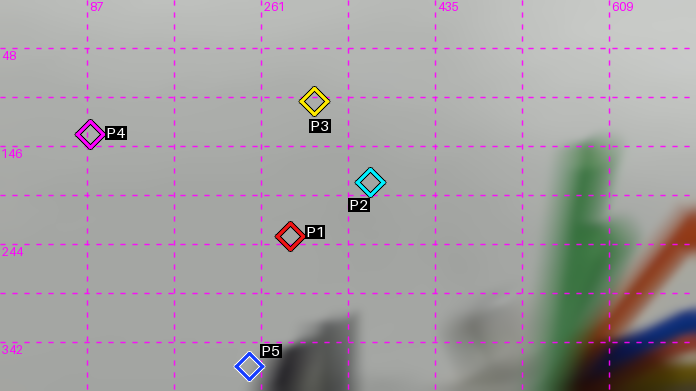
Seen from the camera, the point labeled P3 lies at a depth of 0.378 m.
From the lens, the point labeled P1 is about 0.360 m away.
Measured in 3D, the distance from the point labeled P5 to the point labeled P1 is 0.064 m.
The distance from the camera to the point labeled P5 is 0.342 m.
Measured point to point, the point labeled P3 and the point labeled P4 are 0.106 m apart.
